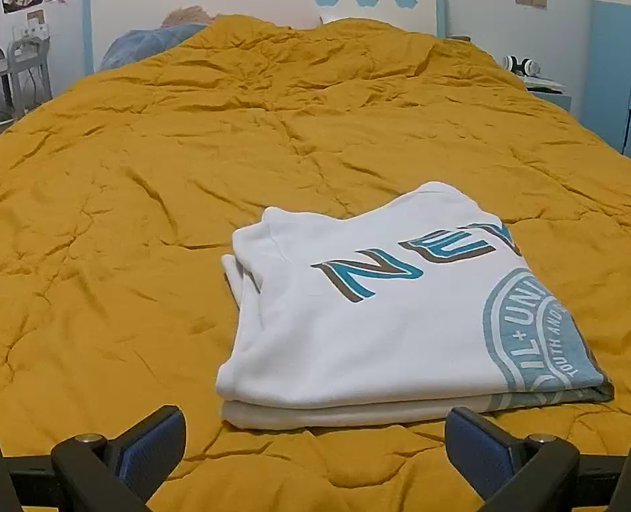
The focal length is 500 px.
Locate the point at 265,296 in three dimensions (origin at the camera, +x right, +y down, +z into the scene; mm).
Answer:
(-35, 28, 345)

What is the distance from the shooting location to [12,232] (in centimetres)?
56.0

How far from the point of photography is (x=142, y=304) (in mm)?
388

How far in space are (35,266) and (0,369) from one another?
195 mm

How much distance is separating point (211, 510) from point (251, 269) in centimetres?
21.1

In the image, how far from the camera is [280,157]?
76.9 cm

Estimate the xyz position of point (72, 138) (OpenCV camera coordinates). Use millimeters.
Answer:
(-547, -275, 1008)

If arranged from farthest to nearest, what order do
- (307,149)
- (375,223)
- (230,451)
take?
(307,149)
(375,223)
(230,451)

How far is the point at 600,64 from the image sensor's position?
6.198 feet

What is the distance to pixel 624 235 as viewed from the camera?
50.7cm

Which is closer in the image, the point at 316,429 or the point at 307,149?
the point at 316,429

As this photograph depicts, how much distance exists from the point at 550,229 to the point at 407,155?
28.0 cm

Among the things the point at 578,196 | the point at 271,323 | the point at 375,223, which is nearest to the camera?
the point at 271,323

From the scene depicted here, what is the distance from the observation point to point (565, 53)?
1984 mm

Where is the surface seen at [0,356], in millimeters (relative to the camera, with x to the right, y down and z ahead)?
(-244, 73, 321)

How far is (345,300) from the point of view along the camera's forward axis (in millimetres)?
349

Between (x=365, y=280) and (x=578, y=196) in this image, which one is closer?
(x=365, y=280)

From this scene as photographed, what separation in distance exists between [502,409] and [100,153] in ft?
2.774

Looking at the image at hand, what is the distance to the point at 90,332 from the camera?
1.145 feet

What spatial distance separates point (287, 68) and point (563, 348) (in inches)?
52.44

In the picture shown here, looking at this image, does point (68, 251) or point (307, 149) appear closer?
point (68, 251)

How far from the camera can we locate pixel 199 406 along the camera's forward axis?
274mm

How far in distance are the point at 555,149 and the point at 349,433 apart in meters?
0.737
